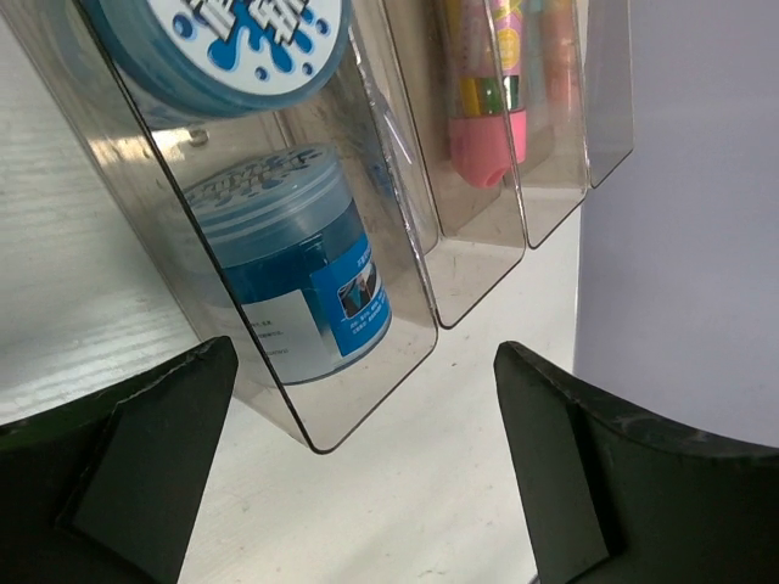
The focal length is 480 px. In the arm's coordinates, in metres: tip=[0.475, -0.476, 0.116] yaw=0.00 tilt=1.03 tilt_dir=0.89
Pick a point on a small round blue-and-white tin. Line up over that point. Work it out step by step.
Small round blue-and-white tin: pixel (276, 215)
Spot straight below the gripper: (326, 340)
Error right in the image ≈ -0.018 m
Error up in the image ≈ 0.041 m
Image right, in the arm's axes = (cos(yaw), sin(yaw)) = (cos(0.00), sin(0.00)) = (1.000, 0.000)
Image up, in the arm's axes = (-sin(yaw), cos(yaw)) = (0.000, 1.000)
Move = error right · image right + error up · image up = -0.018 · (1.000, 0.000) + 0.041 · (0.000, 1.000) = (-0.018, 0.041) m
Target = tip + move = (0.475, -0.476) + (-0.018, 0.041) = (0.457, -0.435) m
Length of the move = √((-0.018)² + 0.041²) = 0.045 m
Already lined up (within 0.02 m)? 0.045 ≥ 0.02, so no
